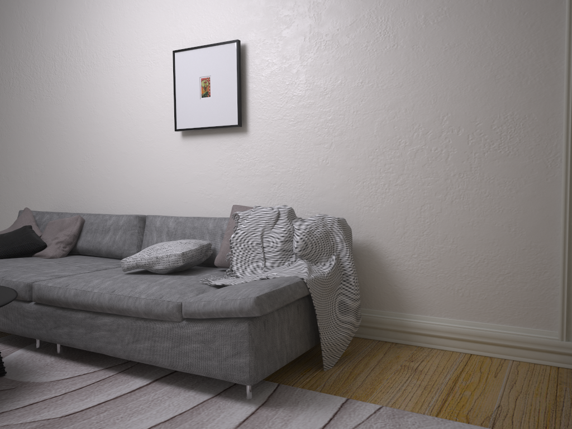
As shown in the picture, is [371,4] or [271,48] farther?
[271,48]

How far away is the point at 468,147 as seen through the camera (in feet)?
8.88

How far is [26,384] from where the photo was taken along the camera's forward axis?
7.79 feet

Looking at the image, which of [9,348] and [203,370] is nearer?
[203,370]

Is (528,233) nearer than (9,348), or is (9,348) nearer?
(528,233)

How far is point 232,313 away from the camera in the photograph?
208cm

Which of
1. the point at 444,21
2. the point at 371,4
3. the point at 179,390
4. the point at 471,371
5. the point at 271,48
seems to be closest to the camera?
the point at 179,390

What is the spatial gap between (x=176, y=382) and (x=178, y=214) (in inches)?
63.4

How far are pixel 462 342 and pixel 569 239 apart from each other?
79 cm

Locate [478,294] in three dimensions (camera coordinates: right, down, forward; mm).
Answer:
(956, 440, 2732)

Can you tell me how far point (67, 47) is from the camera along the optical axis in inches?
165

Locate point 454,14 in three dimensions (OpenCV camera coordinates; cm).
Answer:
(81, -109, 270)

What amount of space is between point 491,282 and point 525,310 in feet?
0.72

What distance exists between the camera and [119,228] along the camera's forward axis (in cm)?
350

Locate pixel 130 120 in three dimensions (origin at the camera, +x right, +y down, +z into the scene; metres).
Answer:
(-1.38, -0.74, 3.90)

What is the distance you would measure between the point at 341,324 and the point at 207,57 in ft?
6.70

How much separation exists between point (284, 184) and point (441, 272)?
1.15 metres

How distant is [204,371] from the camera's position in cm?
219

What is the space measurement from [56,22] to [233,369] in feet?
11.9

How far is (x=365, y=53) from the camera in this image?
2.95 metres

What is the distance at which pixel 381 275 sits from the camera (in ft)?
9.82

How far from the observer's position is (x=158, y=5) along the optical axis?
368 cm

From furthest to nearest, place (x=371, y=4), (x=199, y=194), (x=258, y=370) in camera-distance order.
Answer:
1. (x=199, y=194)
2. (x=371, y=4)
3. (x=258, y=370)
